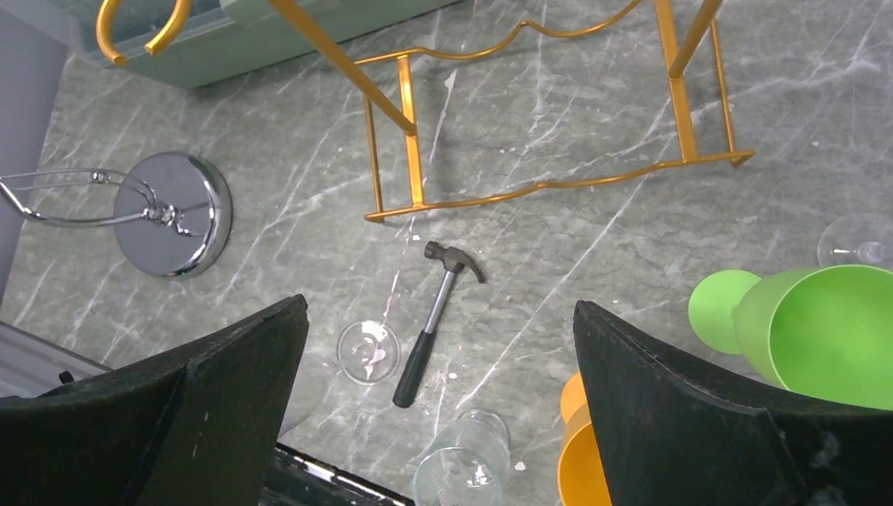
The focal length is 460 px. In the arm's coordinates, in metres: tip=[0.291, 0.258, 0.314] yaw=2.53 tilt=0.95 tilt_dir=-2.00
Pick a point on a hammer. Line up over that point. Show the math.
Hammer: pixel (454, 257)
Going straight down, the gripper lands at: (527, 288)
Error right in the picture ~ -0.068 m
Error up in the picture ~ 0.029 m
Picture right, in the arm's axes = (cos(yaw), sin(yaw)) = (cos(2.53), sin(2.53)) = (-0.819, 0.574)
Picture up, in the arm's axes = (-sin(yaw), cos(yaw)) = (-0.574, -0.819)
Move = error right * picture right + error up * picture up = -0.068 * (-0.819, 0.574) + 0.029 * (-0.574, -0.819) = (0.039, -0.063) m
Target = tip + move = (0.291, 0.258) + (0.039, -0.063) = (0.330, 0.195) m
Length of the move = sqrt(0.039**2 + (-0.063)**2) = 0.074 m
Lined up to begin with (within 0.02 m)? 0.074 >= 0.02, so no
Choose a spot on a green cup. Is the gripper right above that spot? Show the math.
Green cup: pixel (805, 318)
Going straight down, the gripper lands at: (527, 288)
Error right in the picture ~ 0.203 m
Error up in the picture ~ -0.019 m
Picture right, in the arm's axes = (cos(yaw), sin(yaw)) = (cos(2.53), sin(2.53)) = (-0.819, 0.574)
Picture up, in the arm's axes = (-sin(yaw), cos(yaw)) = (-0.574, -0.819)
Move = error right * picture right + error up * picture up = 0.203 * (-0.819, 0.574) + (-0.019) * (-0.574, -0.819) = (-0.155, 0.132) m
Target = tip + move = (0.291, 0.258) + (-0.155, 0.132) = (0.136, 0.390) m
Length of the move = sqrt((-0.155)**2 + 0.132**2) = 0.204 m
Lined up (within 0.02 m)? 0.204 >= 0.02, so no
